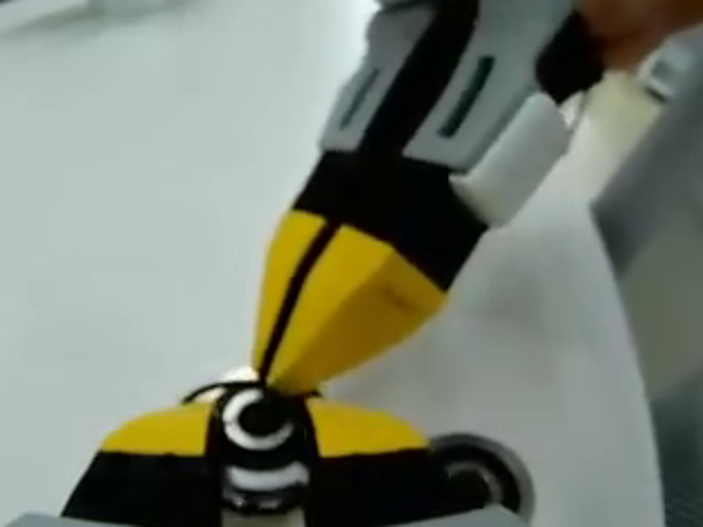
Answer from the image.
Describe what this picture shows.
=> A slightly blurry view shows yellow, black and grey gripper-like parts meeting around black and white ring-shaped items above a white surface, with another dark ring nearby.
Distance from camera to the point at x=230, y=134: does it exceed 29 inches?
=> no
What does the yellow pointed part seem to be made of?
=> It seems to be made of plastic.
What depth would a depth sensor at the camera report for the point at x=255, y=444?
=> 4.8 inches
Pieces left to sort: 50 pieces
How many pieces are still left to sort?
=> 50 pieces
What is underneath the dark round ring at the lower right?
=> A white surface
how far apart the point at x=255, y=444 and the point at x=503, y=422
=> 3.3 inches
